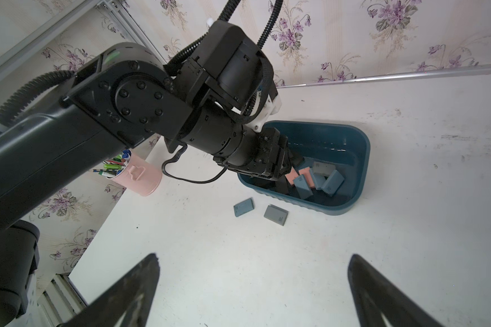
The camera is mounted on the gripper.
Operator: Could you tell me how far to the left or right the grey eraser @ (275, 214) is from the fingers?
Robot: Right 50 millimetres.
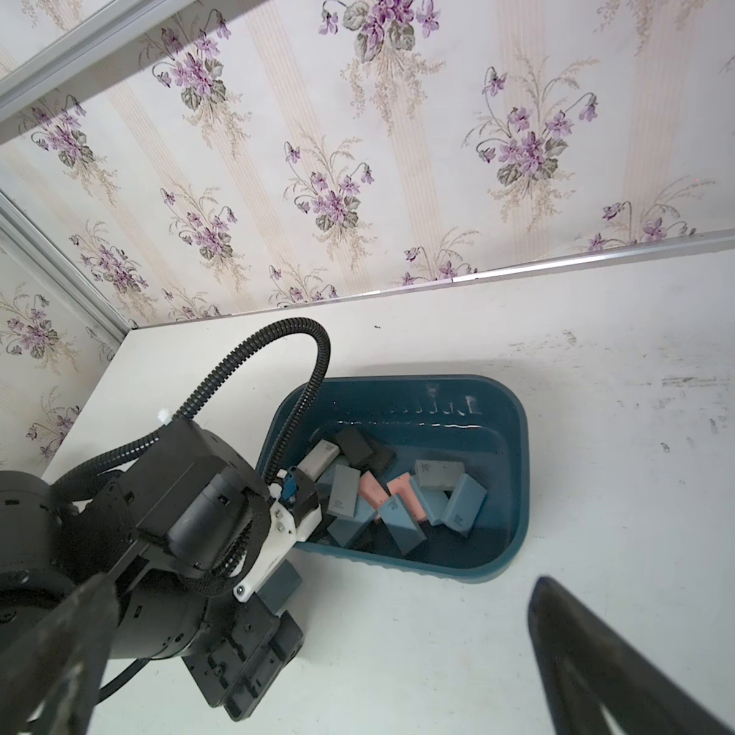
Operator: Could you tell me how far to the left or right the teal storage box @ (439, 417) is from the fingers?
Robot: Right 124 millimetres.
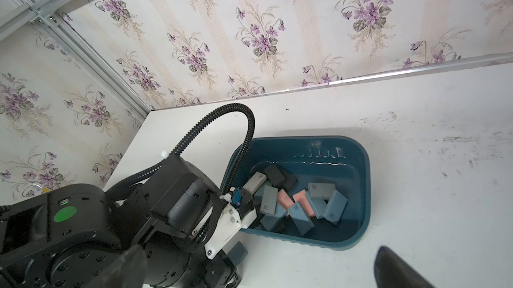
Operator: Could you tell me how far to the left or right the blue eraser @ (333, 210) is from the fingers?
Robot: Right 120 millimetres.
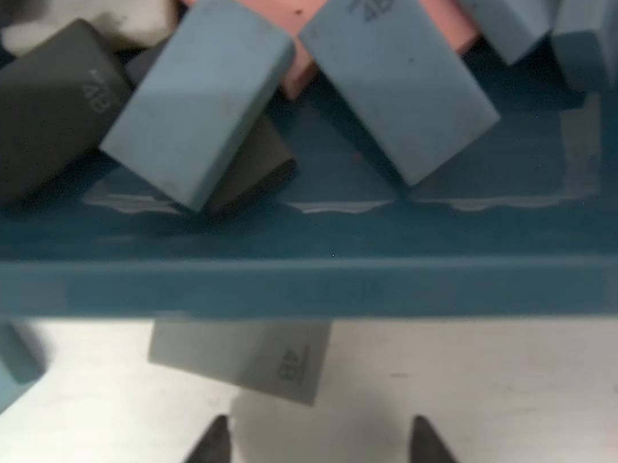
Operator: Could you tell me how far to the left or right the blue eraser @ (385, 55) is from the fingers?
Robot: Right 15 millimetres.
